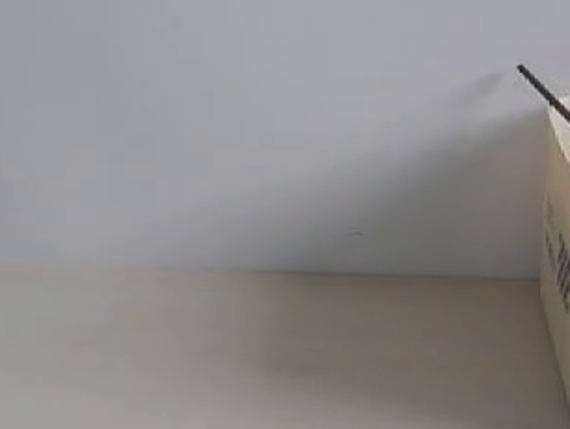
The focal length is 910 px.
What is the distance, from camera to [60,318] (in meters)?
0.634

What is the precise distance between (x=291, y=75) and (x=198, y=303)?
0.564 feet

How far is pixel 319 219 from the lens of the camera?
0.675 meters

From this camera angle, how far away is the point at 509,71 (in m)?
0.618

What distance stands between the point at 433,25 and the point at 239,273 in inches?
9.14

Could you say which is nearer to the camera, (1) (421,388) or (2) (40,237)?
(1) (421,388)

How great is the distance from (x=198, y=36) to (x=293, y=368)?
234mm

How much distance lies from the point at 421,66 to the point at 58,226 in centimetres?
29.5

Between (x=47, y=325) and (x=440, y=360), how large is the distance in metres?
0.263

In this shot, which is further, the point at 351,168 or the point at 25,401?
the point at 351,168

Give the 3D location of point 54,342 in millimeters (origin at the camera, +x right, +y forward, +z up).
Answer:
(-149, 600, -83)

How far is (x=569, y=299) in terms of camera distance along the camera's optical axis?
510 mm

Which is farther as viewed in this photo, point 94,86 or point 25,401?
point 94,86

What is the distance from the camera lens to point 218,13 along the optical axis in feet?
2.047

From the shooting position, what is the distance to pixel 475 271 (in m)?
0.678

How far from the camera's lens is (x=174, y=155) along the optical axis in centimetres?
66.8

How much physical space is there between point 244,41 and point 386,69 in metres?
0.098

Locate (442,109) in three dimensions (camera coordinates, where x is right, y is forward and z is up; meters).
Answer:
(0.109, 0.633, 0.073)

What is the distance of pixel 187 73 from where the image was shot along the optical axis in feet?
2.107

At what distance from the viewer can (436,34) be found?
0.613m

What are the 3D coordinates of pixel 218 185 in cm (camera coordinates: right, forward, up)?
(-4.8, 67.3, 2.1)
